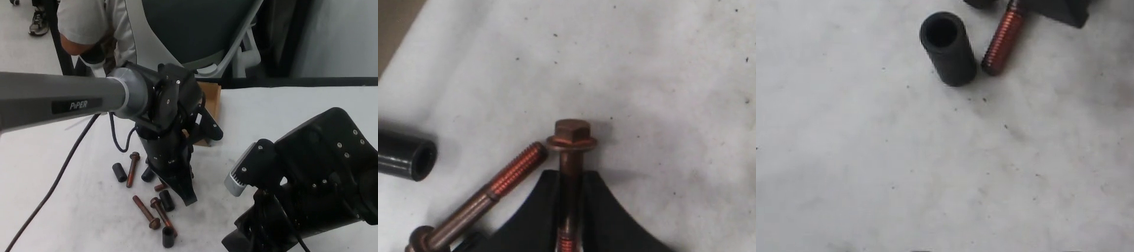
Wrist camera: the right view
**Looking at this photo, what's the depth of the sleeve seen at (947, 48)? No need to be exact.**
0.18 m.

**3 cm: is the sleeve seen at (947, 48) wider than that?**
No.

